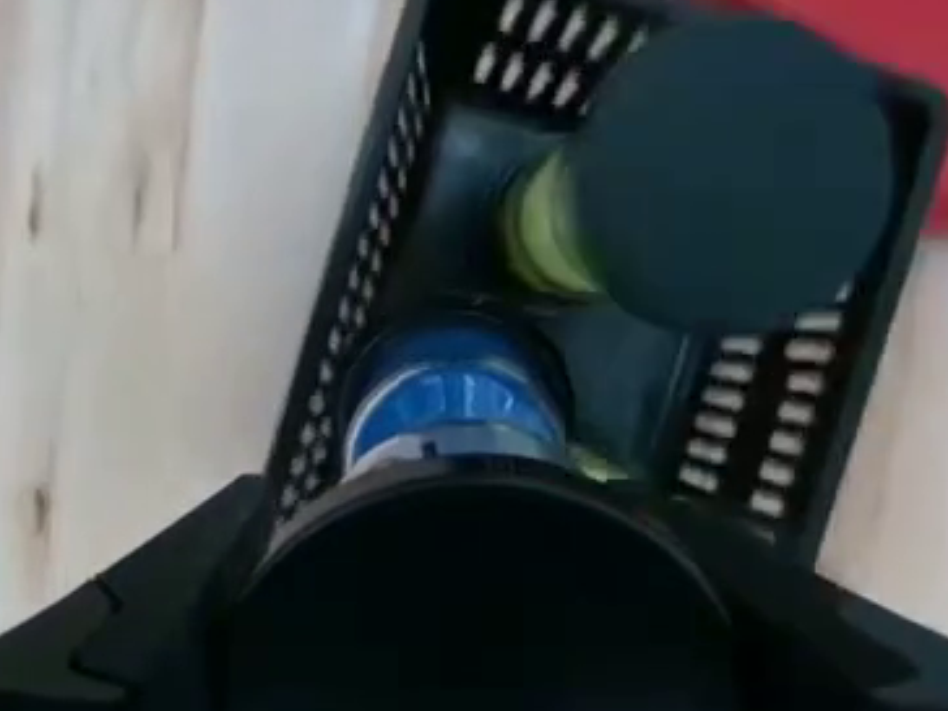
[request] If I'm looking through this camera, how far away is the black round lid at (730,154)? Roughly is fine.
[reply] 0.11 m
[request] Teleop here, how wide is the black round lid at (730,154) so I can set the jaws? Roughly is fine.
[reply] 0.05 m
